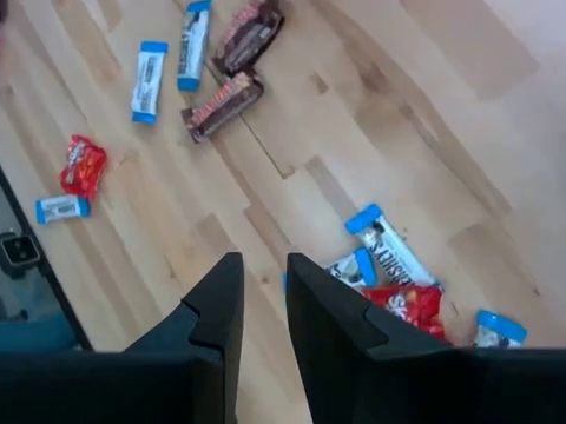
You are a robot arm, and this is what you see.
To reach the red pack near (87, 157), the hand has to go left.
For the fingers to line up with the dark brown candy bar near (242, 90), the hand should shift 0.5 cm to the left.
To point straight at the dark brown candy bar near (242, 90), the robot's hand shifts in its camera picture up.
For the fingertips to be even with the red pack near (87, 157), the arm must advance 38.3 cm.
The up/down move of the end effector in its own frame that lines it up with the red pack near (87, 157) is 5.3 cm down.
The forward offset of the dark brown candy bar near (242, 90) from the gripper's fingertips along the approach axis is 30.4 cm.
